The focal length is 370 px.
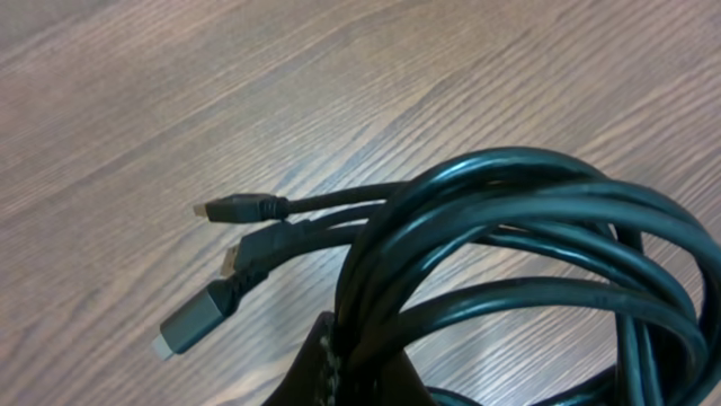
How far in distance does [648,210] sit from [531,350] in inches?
9.36

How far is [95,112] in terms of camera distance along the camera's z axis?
32.7 cm

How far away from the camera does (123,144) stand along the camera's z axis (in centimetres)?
31.9

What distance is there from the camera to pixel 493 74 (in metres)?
0.345

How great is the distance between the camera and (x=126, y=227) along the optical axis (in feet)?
0.980

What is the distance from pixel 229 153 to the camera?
318 mm

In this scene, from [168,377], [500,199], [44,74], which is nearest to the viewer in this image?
[500,199]

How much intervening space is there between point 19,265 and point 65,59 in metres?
0.193

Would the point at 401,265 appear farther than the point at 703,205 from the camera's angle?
No

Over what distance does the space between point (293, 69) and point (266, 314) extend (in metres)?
0.220

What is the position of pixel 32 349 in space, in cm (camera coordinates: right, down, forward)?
(-24.7, 10.9, 27.2)

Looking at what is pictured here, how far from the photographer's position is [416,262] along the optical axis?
0.272ft

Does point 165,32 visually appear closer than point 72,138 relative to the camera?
No

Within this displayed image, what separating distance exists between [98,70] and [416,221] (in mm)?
386

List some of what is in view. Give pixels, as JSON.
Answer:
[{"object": "cables", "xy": [530, 209]}]

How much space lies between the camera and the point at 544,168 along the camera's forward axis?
85mm

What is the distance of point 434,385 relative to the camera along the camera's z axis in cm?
27.0

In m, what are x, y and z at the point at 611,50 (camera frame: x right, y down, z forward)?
(0.245, -0.150, 0.355)
